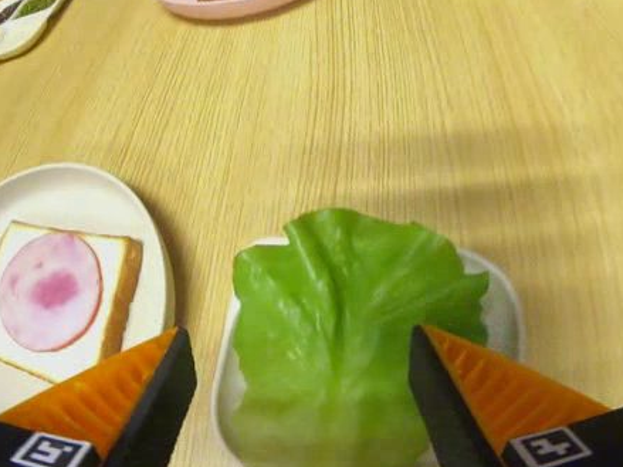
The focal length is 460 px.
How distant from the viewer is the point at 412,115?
277 millimetres

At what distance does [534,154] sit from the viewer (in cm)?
24.6

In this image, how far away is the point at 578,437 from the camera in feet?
0.240

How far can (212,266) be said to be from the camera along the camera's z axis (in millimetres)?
258

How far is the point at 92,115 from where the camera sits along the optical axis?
340 mm

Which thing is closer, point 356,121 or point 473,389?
point 473,389

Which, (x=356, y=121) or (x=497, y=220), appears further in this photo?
(x=356, y=121)

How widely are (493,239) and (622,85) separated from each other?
163mm

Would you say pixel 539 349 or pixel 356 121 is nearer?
pixel 539 349

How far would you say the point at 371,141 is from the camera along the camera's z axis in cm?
27.5

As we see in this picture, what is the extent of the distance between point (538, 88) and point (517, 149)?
0.059 m

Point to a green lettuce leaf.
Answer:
(337,345)

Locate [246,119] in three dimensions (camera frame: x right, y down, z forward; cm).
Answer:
(-4.4, -8.7, 30.3)

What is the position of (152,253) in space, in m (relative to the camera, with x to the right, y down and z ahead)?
(-0.088, 0.015, 0.251)

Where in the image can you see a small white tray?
(504, 305)

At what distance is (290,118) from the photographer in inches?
11.67

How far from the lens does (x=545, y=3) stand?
0.293m

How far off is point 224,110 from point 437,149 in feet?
0.495

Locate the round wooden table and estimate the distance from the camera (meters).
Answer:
[588,162], 0.235 meters

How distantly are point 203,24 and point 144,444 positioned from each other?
15.27 inches
